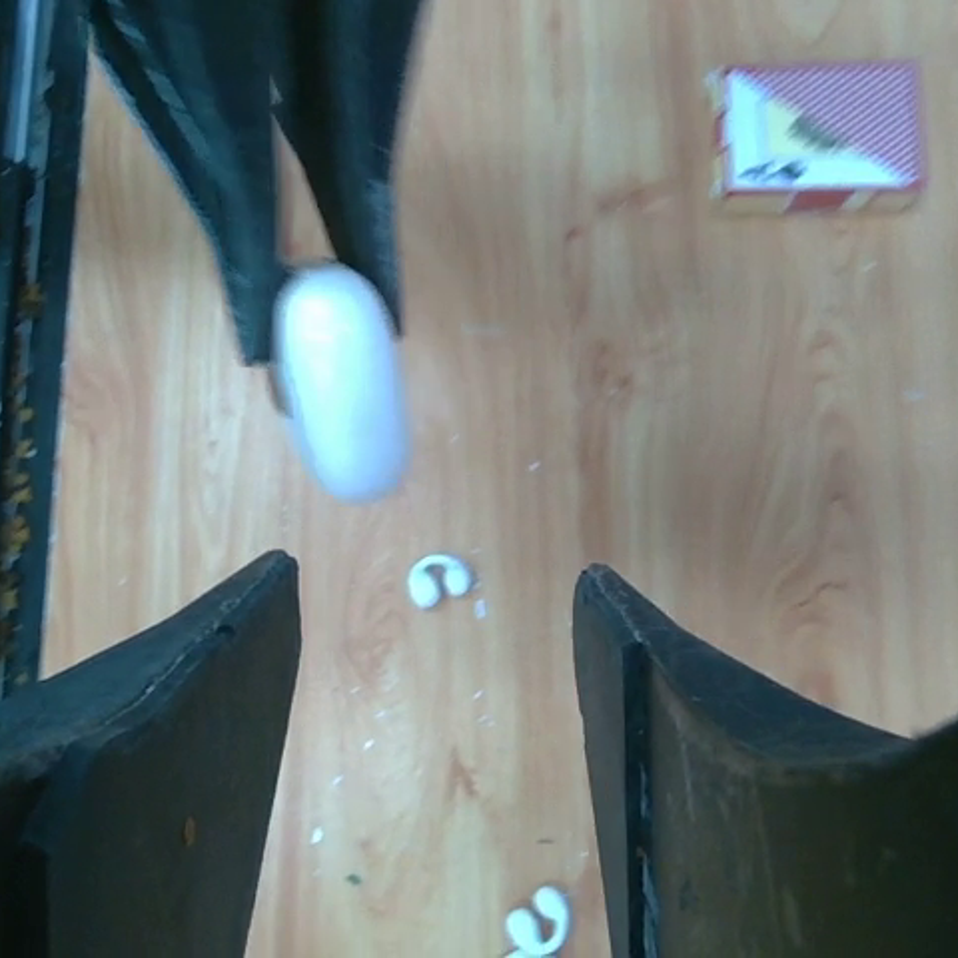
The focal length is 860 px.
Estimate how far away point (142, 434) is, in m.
0.423
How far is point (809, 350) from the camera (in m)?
0.399
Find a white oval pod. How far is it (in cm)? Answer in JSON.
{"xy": [338, 364], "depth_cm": 16.8}
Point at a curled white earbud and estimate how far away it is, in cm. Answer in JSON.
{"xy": [438, 577], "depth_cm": 39.5}
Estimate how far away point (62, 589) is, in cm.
41.5
